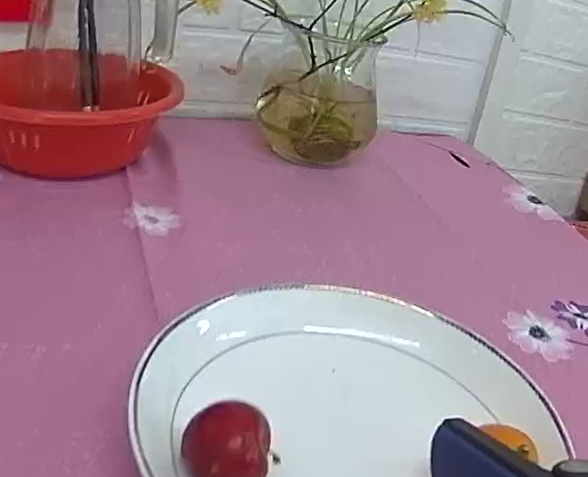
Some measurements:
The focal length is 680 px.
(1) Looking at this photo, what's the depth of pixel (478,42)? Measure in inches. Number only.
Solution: 28.0
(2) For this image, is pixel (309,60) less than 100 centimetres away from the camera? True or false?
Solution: true
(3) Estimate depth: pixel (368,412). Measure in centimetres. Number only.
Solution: 32.4
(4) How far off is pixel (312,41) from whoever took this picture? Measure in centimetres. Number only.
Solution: 54.9
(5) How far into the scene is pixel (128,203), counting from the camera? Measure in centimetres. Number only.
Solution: 47.5
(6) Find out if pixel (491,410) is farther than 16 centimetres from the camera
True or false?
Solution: true
